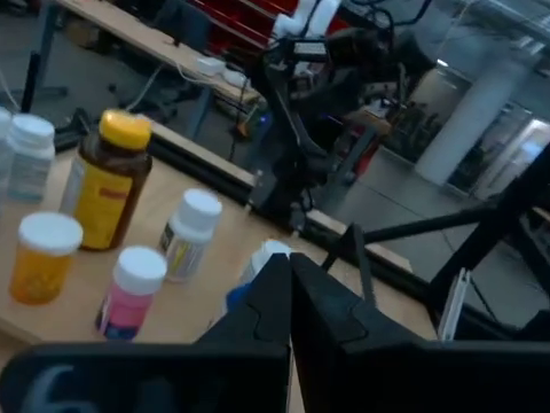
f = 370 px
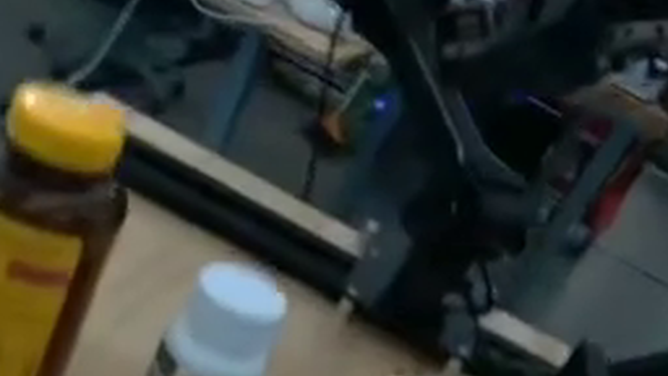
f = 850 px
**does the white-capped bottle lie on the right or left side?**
Left.

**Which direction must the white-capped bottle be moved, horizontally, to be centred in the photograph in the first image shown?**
Right.

